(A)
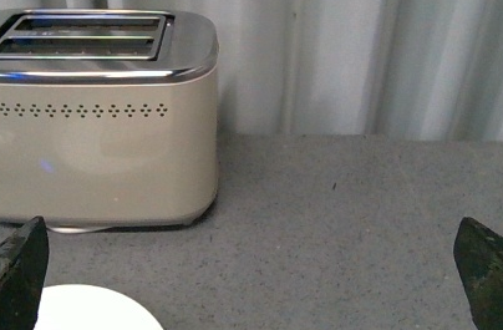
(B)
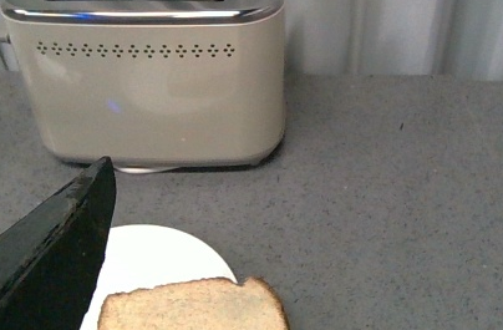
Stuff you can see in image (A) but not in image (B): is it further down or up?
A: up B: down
A
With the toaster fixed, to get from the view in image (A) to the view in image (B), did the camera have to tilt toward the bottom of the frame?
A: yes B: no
A
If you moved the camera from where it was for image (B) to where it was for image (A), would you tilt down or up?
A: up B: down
A
